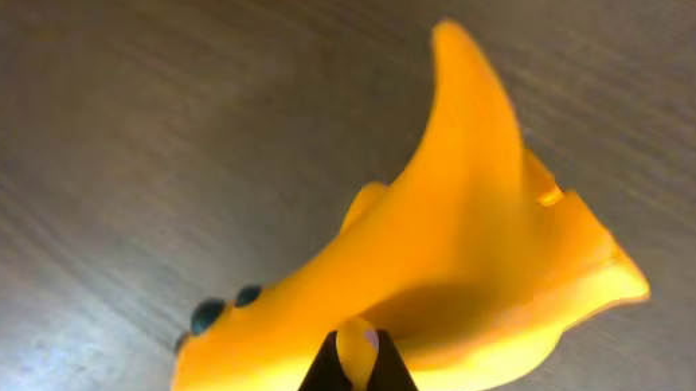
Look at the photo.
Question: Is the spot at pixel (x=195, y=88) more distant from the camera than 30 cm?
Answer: no

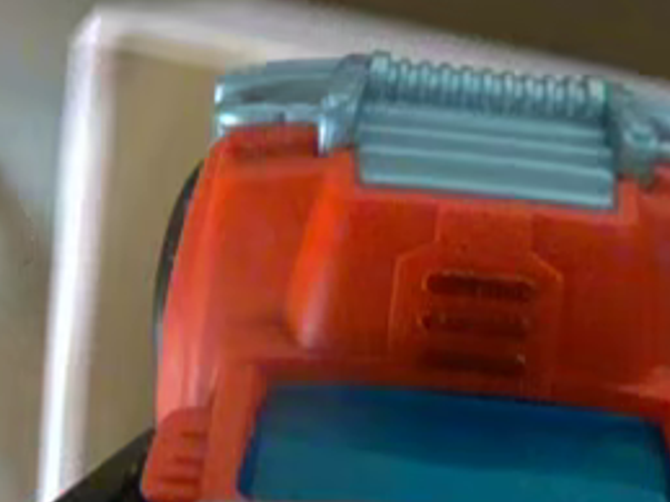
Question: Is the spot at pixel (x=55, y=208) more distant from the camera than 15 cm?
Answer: yes

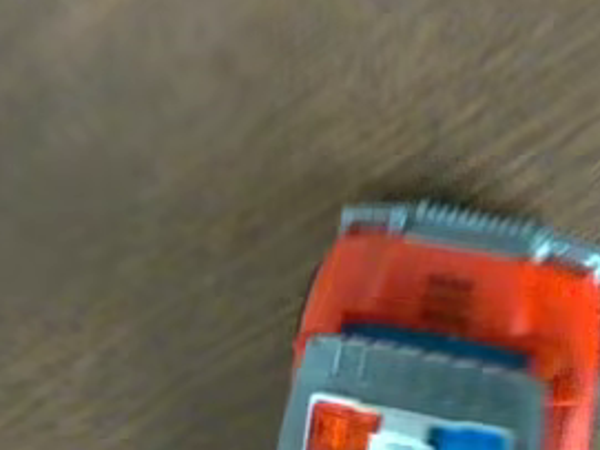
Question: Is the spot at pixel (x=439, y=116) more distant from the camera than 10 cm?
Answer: yes

